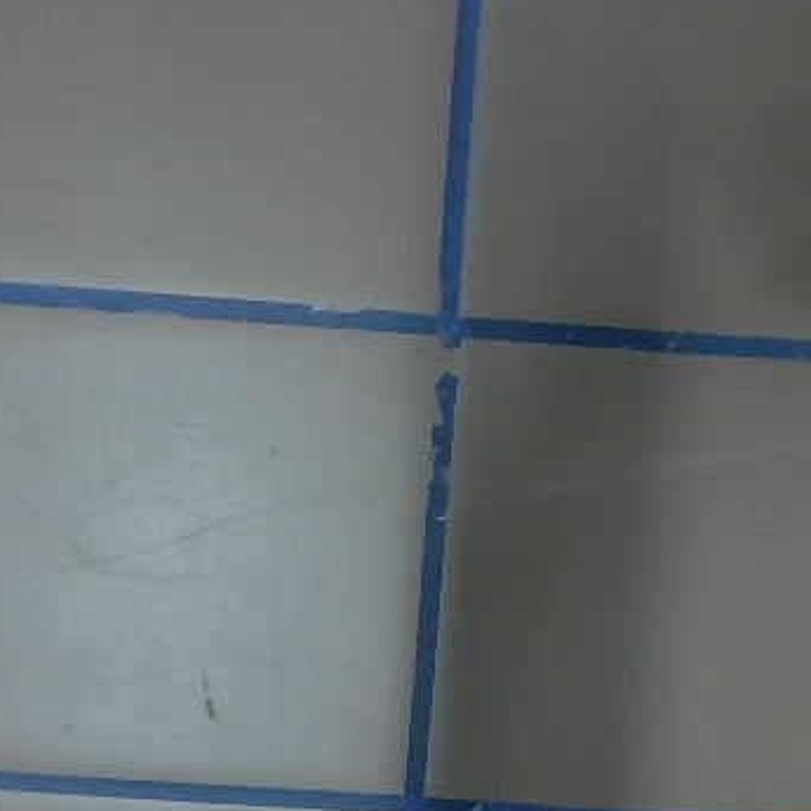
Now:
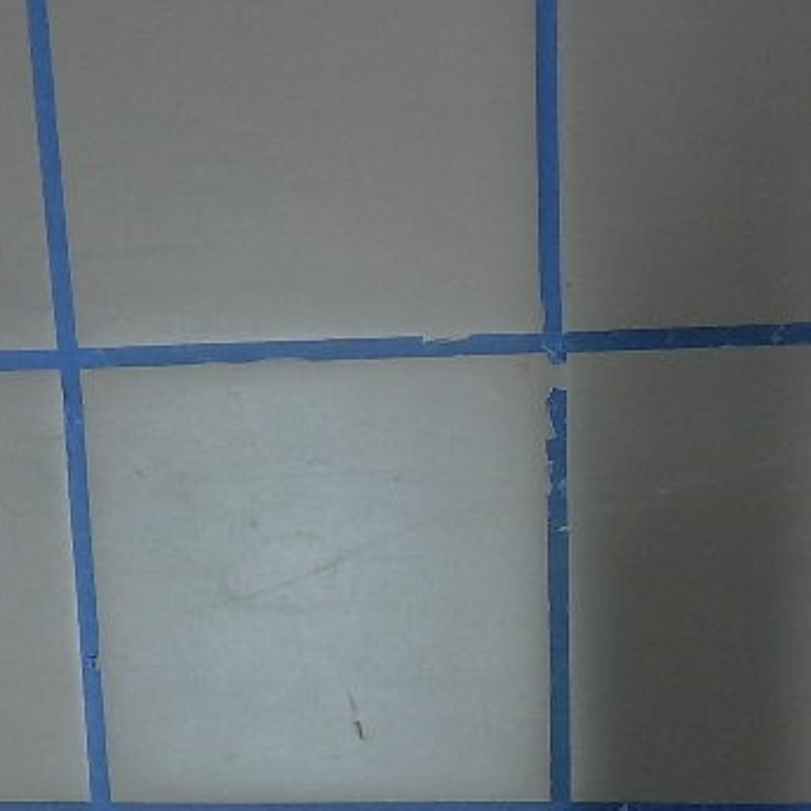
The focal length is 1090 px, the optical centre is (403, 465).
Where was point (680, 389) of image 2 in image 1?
[573, 386]
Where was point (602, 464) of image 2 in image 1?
[487, 455]
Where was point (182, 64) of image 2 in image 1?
out of view
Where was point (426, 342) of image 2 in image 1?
[317, 310]
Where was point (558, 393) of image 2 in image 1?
[449, 379]
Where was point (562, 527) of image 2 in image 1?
[441, 517]
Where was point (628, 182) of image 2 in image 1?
[541, 166]
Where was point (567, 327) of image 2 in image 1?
[464, 312]
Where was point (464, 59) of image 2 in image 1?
[384, 15]
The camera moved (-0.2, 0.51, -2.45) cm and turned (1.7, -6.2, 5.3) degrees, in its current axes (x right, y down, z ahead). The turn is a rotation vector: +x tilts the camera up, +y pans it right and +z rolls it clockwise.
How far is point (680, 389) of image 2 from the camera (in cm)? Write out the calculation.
In image 1: (573, 386)
Lens distortion: small
Corrected for the turn = (573, 386) rotated by (-1.7, 6.2, -5.3) degrees = (689, 396)
Shift in x = 689 - 680 = 9 px, too small to triangulate
Estimated depth ≈ 52.1 cm
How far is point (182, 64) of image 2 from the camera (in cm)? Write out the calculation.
In image 1: out of view, so can't triangulate
Estimated depth ≈ 51.6 cm
